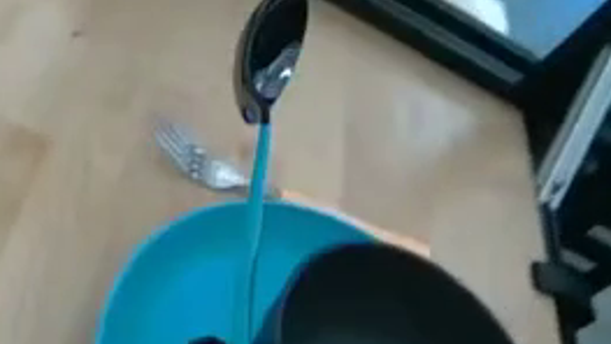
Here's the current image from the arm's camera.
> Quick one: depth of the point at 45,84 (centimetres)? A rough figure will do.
Its depth is about 43 cm.
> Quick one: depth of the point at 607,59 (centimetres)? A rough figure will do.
Its depth is about 67 cm.
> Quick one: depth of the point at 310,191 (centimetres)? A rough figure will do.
Its depth is about 50 cm.
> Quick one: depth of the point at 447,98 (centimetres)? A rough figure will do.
Its depth is about 67 cm.
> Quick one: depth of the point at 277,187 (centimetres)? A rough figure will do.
Its depth is about 48 cm.
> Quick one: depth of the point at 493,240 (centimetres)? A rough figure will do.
Its depth is about 58 cm.
